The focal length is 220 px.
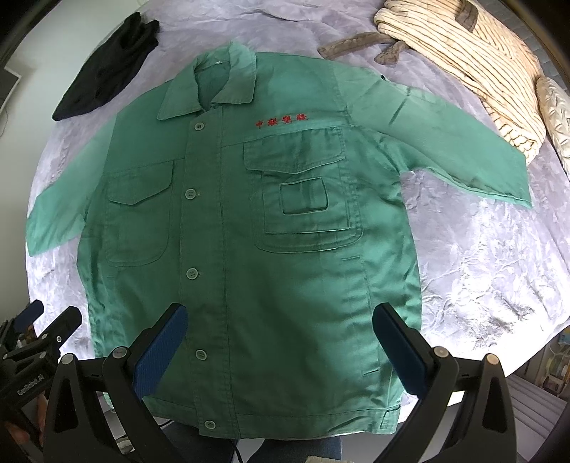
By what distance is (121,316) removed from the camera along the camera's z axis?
0.884 feet

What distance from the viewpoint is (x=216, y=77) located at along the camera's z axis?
285 mm

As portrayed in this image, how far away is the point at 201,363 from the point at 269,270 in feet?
0.511

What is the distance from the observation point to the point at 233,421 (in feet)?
0.698

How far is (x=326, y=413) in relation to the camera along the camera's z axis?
19.8 cm

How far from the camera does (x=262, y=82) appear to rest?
26.6 cm

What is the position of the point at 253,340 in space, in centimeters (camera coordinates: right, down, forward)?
(-3.1, 11.5, 23.4)

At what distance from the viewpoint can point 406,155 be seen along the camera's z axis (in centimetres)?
22.1

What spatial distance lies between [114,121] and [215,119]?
296 millimetres

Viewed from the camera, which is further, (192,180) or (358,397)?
(192,180)

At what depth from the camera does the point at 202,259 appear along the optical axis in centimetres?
25.5

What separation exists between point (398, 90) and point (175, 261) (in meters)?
0.395

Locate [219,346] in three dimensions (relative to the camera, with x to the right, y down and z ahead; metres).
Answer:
(-0.075, 0.130, 0.240)

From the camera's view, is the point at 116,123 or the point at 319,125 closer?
the point at 319,125

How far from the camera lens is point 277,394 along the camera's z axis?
218 mm

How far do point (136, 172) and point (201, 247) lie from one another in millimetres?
187

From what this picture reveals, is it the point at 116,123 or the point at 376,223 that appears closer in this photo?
the point at 376,223
